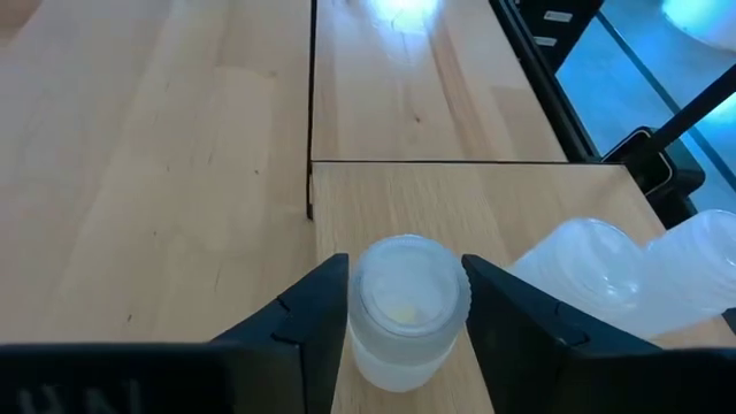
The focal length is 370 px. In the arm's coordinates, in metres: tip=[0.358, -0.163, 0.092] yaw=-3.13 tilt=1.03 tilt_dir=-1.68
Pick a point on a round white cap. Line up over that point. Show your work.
Round white cap: pixel (401, 305)
Spot straight below the gripper: (405, 275)
Error right in the picture ≈ -0.003 m
Error up in the picture ≈ -0.012 m
Picture right, in the arm's axes = (cos(yaw), sin(yaw)) = (cos(-3.13), sin(-3.13)) = (-1.000, -0.012)
Picture up, in the arm's axes = (-sin(yaw), cos(yaw)) = (0.012, -1.000)
Move = error right × picture right + error up × picture up = -0.003 × (-1.000, -0.012) + (-0.012) × (0.012, -1.000) = (0.003, 0.012) m
Goal = tip + move = (0.358, -0.163) + (0.003, 0.012) = (0.361, -0.151) m
Length of the move = √(0.003² + 0.012²) = 0.012 m
Lined up before moving (within 0.02 m)? 0.012 < 0.02, so yes
